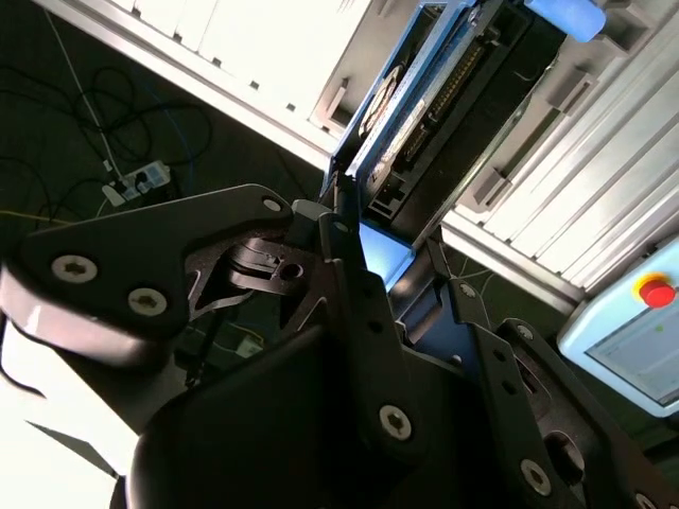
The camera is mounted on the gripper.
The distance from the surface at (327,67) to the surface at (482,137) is 30.0 cm.
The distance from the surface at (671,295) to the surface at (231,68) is 49.6 cm.
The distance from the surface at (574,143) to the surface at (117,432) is 45.8 cm.
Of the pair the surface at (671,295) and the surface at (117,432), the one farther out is the surface at (671,295).
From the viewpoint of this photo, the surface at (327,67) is 38.7 cm away.
